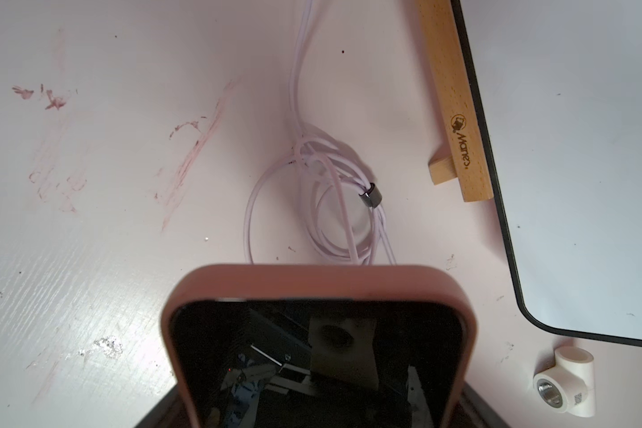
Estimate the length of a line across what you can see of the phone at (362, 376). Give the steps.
Real size ≈ 7.6 cm
Edge pixels: (176, 376), (463, 376)
Size in the image = 463 - 176 = 287 px
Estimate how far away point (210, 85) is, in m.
0.21
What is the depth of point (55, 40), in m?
0.18
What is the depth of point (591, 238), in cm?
20.5
